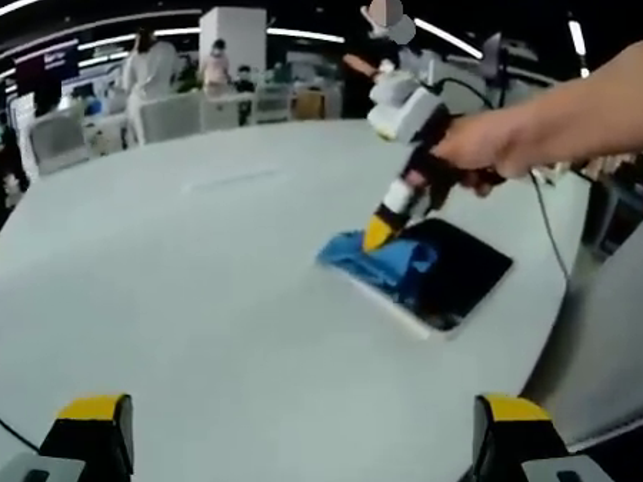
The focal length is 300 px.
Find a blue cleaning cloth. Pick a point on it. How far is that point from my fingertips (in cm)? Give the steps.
Where the fingertips would meet: at (289, 381), depth ≈ 12.4 cm
Blue cleaning cloth: at (395, 268), depth ≈ 31.6 cm
Forward = object depth - fingertip depth = 31.6 - 12.4 = 19.2 cm
Right of the fingertips ≈ 11.0 cm
Down from the fingertips ≈ -4.6 cm
Straight-line distance = √(forward² + right² + down²) = √(19.2² + 11.0² + (-4.6)²) = 22.6 cm
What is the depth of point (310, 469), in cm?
17.0
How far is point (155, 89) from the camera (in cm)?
196.6
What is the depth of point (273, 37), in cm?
415.6
